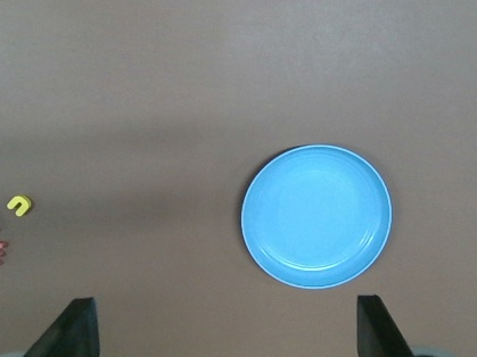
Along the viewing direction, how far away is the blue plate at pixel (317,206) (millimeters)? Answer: About 593 mm
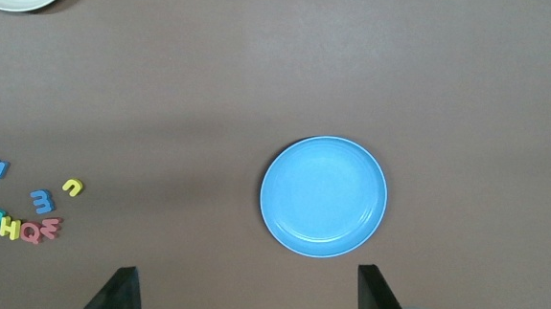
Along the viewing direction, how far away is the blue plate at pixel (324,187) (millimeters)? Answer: About 591 mm
